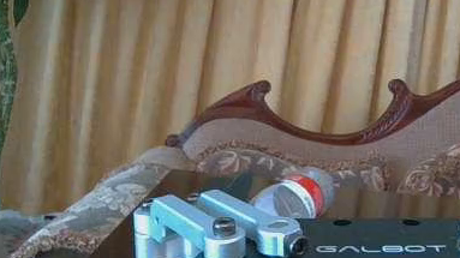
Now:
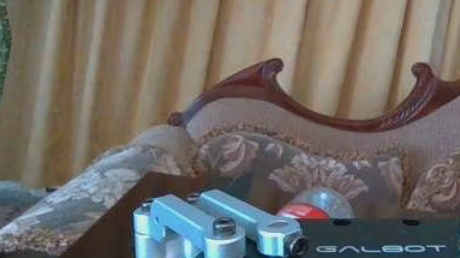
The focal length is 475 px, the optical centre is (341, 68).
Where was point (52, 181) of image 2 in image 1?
[50, 208]
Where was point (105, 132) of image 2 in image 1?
[102, 158]
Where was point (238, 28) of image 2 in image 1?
[226, 54]
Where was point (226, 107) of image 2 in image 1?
[219, 127]
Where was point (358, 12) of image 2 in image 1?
[338, 35]
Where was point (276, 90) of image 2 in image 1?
[265, 110]
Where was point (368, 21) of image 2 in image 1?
[347, 43]
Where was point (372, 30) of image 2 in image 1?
[352, 51]
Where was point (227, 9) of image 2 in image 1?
[215, 36]
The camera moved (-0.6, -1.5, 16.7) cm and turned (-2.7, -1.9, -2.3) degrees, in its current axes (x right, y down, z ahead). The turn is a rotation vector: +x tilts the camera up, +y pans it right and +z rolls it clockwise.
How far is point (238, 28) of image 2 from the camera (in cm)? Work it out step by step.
Match in image 1: (226, 54)
Lens distortion: small
With the camera's turn undone = (226, 54) rotated by (2.7, 1.9, 2.3) degrees = (243, 27)
Shift in x = 243 - 238 = 5 px, too small to triangulate
Depth by eye ≈ 226.0 cm
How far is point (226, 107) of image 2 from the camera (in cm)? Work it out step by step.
Match in image 1: (219, 127)
Lens distortion: small
With the camera's turn undone = (219, 127) rotated by (2.7, 1.9, 2.3) degrees = (234, 99)
Shift in x = 234 - 226 = 8 px, too small to triangulate
Depth by eye ≈ 168.4 cm
